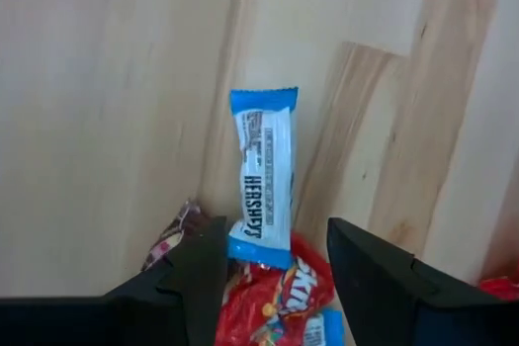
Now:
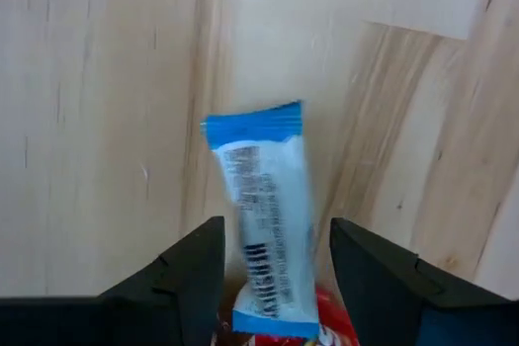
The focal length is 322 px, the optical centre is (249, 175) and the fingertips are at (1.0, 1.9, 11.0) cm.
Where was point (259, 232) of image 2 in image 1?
[257, 167]
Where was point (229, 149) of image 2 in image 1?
[244, 113]
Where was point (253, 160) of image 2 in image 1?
[259, 119]
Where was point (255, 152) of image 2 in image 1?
[261, 115]
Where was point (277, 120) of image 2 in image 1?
[279, 97]
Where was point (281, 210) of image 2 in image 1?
[274, 155]
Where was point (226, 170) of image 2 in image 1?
[240, 126]
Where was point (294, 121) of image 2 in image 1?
[290, 99]
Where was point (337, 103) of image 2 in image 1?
[319, 92]
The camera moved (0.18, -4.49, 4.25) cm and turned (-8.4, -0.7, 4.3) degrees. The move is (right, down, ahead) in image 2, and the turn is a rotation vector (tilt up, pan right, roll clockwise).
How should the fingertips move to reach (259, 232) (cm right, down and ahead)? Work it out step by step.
In image 1: (257, 167)
Lens distortion: small
Without the rotation = (257, 167) rotated by (8.4, 0.7, -4.3) degrees = (259, 119)
Shift in y = 119 - 232 = -113 px
Pixels from centre = 119 - 175 = -56 px
Depth = (focal length * move down - pixels from centre * move ahead) / shift = (322 * (-4.49) - (-56) * 4.25) / (-113) = (-1445.78 - (-238)) / (-113) = -1207.78 / (-113) = 10.7 cm
Right of the camera = (x - centre x) * depth / focal length = (259 - 249) * 10.7 / 322 = 0.3 cm
Down from the camera = (y - centre y) * depth / focal length = (232 - 175) * 10.7 / 322 = 1.9 cm
Offset = (right, down, depth) - fingertips = (0.3, 1.9, 10.7) - (1.0, 1.9, 11.0) = (-0.7, 0.0, -0.3) cm
Would the fingertips close on that exact spot? yes
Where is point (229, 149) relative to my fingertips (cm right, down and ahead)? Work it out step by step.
In image 1: (244, 113)
Lens distortion: small
Without the rotation = (244, 113) rotated by (8.4, 0.7, -4.3) degrees = (241, 63)
Shift in y = 63 - 149 = -86 px
Pixels from centre = 63 - 175 = -112 px
Depth = (focal length * move down - pixels from centre * move ahead) / shift = (322 * (-4.49) - (-112) * 4.25) / (-86) = (-1445.78 - (-476)) / (-86) = -969.78 / (-86) = 11.3 cm
Right of the camera = (x - centre x) * depth / focal length = (229 - 249) * 11.3 / 322 = -0.7 cm
Down from the camera = (y - centre y) * depth / focal length = (149 - 175) * 11.3 / 322 = -0.9 cm
Offset = (right, down, depth) - fingertips = (-0.7, -0.9, 11.3) - (1.0, 1.9, 11.0) = (-1.7, -2.8, 0.3) cm
Would the fingertips close on that exact spot? no
